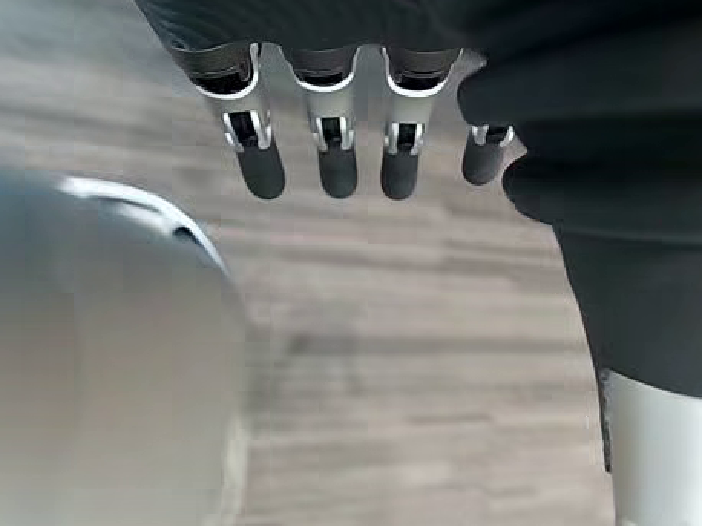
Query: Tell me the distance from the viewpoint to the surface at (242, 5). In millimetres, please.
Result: 85
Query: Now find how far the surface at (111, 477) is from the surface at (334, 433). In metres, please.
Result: 0.577
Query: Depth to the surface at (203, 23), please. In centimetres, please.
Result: 9.3
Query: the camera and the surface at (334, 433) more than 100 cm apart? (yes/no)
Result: No
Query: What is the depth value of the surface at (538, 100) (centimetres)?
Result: 5.9
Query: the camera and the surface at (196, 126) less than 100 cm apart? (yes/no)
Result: Yes
